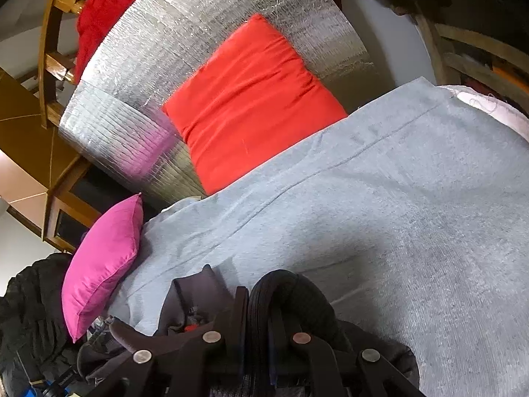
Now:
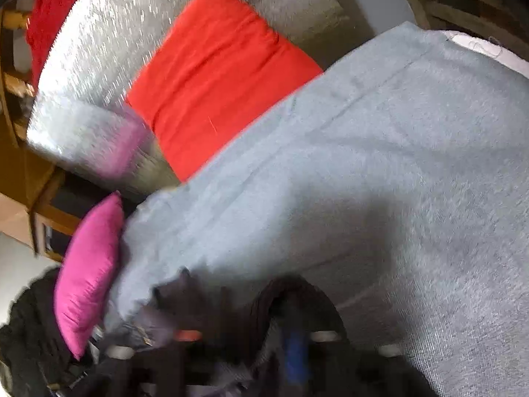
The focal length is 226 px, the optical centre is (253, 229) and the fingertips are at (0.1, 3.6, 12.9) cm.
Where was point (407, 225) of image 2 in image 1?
[397, 239]
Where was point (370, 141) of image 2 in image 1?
[378, 178]
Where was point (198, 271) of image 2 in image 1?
[222, 270]
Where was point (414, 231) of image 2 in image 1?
[402, 243]
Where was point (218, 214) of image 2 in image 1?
[245, 224]
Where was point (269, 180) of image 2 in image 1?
[295, 200]
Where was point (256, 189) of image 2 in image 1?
[283, 206]
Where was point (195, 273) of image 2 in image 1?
[219, 272]
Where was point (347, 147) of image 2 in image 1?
[360, 181]
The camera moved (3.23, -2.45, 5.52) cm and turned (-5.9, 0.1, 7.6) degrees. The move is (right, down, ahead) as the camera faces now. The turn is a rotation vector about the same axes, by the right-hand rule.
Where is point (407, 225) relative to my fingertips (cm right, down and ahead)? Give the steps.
Match in image 1: (397, 239)
Lens distortion: large, but it mostly cancels out here
With the camera's turn undone = (397, 239) rotated by (5.9, -0.1, -7.6) degrees = (396, 197)
Shift in y = 197 - 225 = -28 px
Pixels from centre = 197 - 229 = -32 px
Depth = (focal length * move down - pixels from centre * move ahead) / shift = (226 * (-2.45) - (-32) * 5.52) / (-28) = (-553.7 - (-176.64)) / (-28) = -377.06 / (-28) = 13.5 cm
Right of the camera ≈ 11.1 cm
Down from the camera ≈ -0.3 cm
From the fingertips = (right, down, depth) - fingertips = (11.1, -0.3, 13.5) - (0.1, 3.6, 12.9) = (11.0, -3.9, 0.6) cm
Is that point where the fingertips would close? no
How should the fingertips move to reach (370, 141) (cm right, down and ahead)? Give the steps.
Match in image 1: (378, 178)
Lens distortion: too large to triangulate
Depth by eye ≈ 17.7 cm
Right of the camera ≈ 10.8 cm
Down from the camera ≈ -8.2 cm
From the fingertips = (right, down, depth) - fingertips = (10.8, -8.2, 17.7) - (0.1, 3.6, 12.9) = (10.7, -11.8, 4.8) cm
Is that point where the fingertips would close? no
